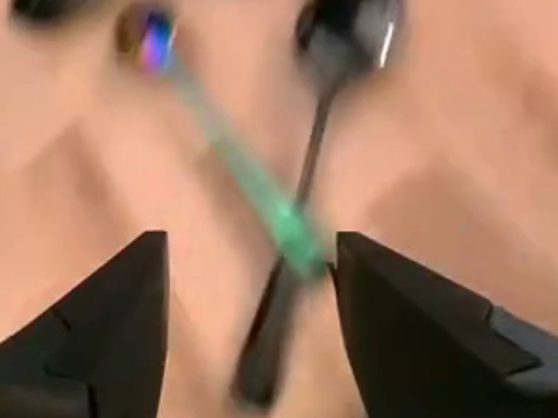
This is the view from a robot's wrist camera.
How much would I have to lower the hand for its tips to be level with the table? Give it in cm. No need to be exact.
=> 15 cm
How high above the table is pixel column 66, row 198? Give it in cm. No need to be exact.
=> 0 cm
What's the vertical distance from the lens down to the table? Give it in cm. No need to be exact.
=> 26 cm
